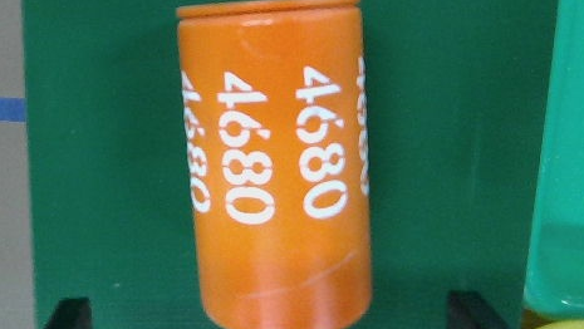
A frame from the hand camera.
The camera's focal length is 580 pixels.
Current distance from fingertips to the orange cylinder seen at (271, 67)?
7.1cm
